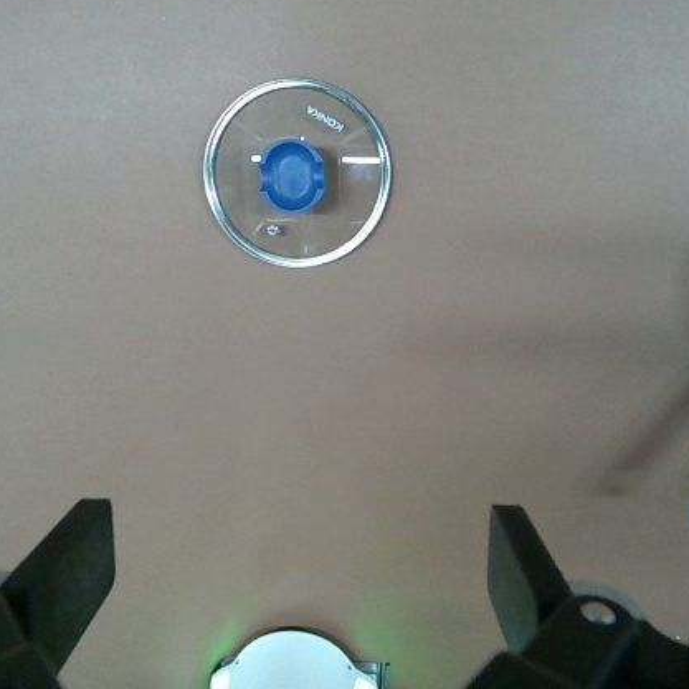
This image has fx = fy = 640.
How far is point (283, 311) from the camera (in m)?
0.63
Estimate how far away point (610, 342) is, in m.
0.62
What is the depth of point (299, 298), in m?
0.62
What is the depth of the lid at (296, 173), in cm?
58.6
